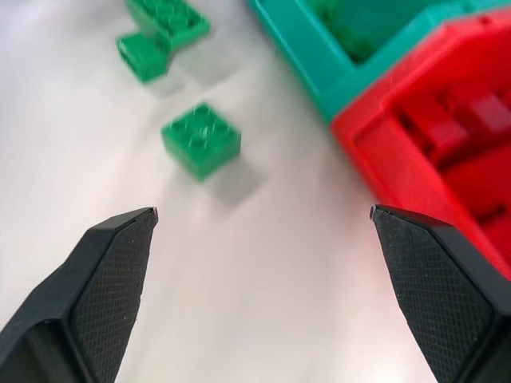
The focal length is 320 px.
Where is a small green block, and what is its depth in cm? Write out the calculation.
Pixel: (200, 139)
Edge pixels: (184, 114), (220, 165)
Apparent size = √((220 - 184)² + (165 - 114)²) = 62 px
Real size ≈ 3.5 cm
Distance = focal length × real size / apparent size = 320 × 3.5 / 62 = 18.1 cm
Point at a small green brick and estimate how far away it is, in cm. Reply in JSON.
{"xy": [169, 21], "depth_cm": 20.4}
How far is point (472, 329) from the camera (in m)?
0.061
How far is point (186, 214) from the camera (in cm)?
17.4
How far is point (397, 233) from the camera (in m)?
0.089
